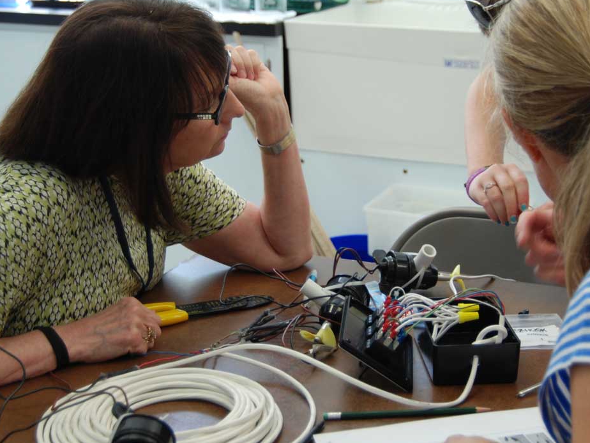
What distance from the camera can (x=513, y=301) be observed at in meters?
1.39

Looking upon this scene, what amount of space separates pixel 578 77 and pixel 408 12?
8.31 feet

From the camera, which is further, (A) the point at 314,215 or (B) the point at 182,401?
(A) the point at 314,215

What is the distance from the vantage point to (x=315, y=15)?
3042 millimetres

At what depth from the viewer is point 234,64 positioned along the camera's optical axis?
5.38 ft

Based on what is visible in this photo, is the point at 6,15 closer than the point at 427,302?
No

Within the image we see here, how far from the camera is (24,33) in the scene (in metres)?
3.32

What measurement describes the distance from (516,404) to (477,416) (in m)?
0.07

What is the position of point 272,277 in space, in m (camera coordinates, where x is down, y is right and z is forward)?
(0.12, -0.05, 1.55)

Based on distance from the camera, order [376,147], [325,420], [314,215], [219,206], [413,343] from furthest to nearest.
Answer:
[376,147] → [314,215] → [219,206] → [413,343] → [325,420]

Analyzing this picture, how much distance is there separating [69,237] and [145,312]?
180 mm

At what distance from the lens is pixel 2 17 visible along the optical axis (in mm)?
3307

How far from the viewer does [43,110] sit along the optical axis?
1.27 metres

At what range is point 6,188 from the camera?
121 centimetres

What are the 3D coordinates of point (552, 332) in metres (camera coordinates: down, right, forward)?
(0.19, 0.44, 1.26)

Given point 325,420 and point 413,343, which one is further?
point 413,343

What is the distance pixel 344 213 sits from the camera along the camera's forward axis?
321 cm

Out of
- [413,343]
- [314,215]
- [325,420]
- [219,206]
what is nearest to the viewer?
[325,420]

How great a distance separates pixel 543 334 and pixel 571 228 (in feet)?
1.62

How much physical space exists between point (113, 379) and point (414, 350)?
0.47m

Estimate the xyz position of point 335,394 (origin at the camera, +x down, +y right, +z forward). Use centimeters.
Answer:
(25, 6, 108)

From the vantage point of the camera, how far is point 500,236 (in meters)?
1.78

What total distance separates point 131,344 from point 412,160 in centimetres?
195
